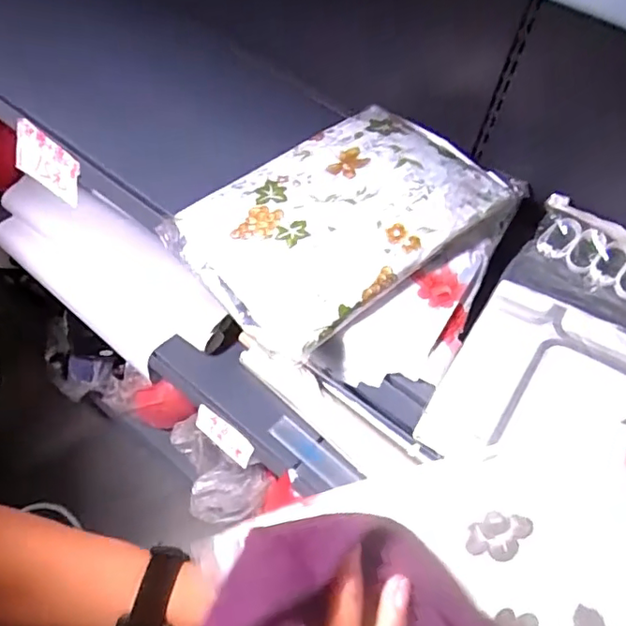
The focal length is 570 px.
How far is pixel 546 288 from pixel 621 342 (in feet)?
0.348

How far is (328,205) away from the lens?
645 mm

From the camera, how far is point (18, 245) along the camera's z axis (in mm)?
1287

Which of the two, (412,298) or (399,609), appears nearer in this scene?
(399,609)

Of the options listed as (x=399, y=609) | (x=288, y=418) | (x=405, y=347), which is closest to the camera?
(x=399, y=609)

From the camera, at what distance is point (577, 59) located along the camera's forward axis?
609 mm

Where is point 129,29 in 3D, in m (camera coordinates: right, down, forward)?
(-0.242, -0.374, 0.754)

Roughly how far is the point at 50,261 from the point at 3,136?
294 millimetres

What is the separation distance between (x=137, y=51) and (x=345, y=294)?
50.0 cm

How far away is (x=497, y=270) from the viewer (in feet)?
2.298

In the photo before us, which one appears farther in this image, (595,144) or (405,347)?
(595,144)

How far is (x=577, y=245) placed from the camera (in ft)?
2.239

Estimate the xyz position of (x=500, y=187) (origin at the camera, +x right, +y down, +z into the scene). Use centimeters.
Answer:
(21.5, -14.3, 65.3)

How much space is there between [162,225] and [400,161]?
0.934ft

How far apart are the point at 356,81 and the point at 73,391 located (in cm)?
113.2

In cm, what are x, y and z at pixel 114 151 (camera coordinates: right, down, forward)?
(-39.8, -32.5, 114.5)

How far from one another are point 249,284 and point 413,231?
18.6 cm

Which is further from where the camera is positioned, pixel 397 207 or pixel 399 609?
pixel 397 207

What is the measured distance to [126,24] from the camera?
744 mm

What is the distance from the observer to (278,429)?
1035 mm

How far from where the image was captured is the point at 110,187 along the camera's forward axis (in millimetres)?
730

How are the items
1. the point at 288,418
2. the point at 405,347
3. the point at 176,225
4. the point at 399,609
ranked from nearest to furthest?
the point at 399,609 → the point at 405,347 → the point at 176,225 → the point at 288,418

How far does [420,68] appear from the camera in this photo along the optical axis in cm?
69.5
